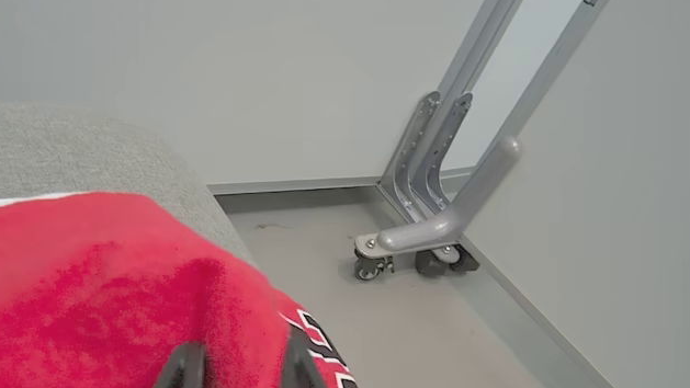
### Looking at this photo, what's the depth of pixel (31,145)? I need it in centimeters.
Around 29 cm

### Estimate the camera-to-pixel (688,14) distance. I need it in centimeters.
Around 62 cm

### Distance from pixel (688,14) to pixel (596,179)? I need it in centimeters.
Around 18 cm

